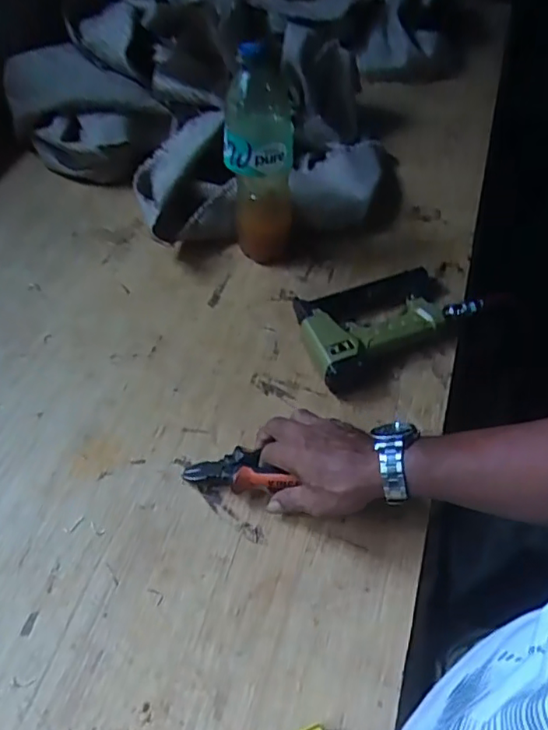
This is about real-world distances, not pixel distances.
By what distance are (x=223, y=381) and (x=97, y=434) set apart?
15.2 centimetres

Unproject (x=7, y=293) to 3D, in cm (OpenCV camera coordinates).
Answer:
(-35.3, -9.5, 76.3)

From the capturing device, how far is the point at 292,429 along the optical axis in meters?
0.55

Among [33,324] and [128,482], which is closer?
[128,482]

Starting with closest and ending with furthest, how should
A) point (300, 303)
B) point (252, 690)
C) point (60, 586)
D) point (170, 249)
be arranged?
point (252, 690) → point (60, 586) → point (300, 303) → point (170, 249)

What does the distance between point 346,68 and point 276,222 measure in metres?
0.35

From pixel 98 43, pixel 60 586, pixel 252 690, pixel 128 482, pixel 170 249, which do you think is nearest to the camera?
pixel 252 690

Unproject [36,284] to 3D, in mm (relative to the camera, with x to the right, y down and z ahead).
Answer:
(-321, -109, 777)

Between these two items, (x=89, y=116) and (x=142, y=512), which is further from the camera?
(x=89, y=116)

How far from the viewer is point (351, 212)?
82.8 centimetres

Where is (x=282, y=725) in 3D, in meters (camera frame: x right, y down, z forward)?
(0.007, 0.290, 0.463)

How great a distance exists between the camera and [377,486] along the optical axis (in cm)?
48.9

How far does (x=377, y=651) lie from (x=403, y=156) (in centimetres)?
73.4

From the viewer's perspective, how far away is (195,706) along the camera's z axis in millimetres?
473

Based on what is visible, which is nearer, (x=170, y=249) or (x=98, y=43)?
(x=170, y=249)

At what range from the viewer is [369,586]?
529 mm

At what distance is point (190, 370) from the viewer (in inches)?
26.96

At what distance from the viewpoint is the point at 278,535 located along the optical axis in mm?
560

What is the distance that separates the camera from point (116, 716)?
18.43 inches

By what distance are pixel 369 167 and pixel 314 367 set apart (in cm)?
36.7

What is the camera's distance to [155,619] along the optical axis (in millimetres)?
515

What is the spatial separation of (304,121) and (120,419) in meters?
0.53

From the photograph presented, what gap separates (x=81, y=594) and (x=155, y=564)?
7.0cm
